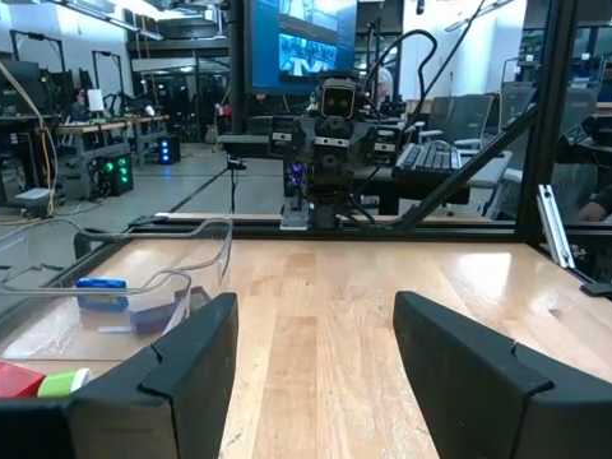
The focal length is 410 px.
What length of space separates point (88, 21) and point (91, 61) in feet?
1.644

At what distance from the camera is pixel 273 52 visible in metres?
1.152

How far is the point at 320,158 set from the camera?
590 mm

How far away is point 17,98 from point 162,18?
230.5 centimetres

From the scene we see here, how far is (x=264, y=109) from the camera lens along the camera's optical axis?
1.249m

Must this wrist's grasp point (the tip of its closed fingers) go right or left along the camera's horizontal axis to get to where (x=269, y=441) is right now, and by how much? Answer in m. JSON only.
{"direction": "left", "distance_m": 0.030}

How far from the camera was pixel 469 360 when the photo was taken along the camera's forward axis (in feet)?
0.239

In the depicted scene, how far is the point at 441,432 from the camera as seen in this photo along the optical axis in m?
0.084

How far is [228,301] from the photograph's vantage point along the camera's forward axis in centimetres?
9.7

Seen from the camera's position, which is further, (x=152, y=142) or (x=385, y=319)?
(x=152, y=142)

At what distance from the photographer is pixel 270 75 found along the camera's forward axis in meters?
1.164

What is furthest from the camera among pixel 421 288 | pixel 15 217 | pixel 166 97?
pixel 166 97

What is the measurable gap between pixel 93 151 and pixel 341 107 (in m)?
4.605

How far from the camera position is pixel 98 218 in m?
3.563

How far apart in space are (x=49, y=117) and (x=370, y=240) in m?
4.217

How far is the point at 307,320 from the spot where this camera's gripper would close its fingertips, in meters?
0.385

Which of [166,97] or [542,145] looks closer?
[542,145]

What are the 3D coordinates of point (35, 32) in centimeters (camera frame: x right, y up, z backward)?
(-311.4, 226.7, -451.3)

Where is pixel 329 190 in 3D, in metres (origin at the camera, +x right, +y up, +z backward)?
(0.040, 0.069, -0.747)

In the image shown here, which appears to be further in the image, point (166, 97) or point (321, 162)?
point (166, 97)

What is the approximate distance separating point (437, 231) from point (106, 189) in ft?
15.107

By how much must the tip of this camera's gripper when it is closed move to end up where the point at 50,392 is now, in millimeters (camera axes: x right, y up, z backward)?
(-202, -107, -196)

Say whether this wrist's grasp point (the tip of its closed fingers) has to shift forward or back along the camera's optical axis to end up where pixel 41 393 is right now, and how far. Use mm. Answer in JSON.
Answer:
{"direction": "forward", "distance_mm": 196}

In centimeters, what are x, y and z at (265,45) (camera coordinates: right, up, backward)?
(-11.1, 50.0, -111.8)

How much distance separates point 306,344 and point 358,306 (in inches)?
4.30

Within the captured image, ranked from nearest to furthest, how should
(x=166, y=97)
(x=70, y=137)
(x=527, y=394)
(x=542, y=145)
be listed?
(x=527, y=394), (x=542, y=145), (x=70, y=137), (x=166, y=97)

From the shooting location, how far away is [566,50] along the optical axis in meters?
0.664
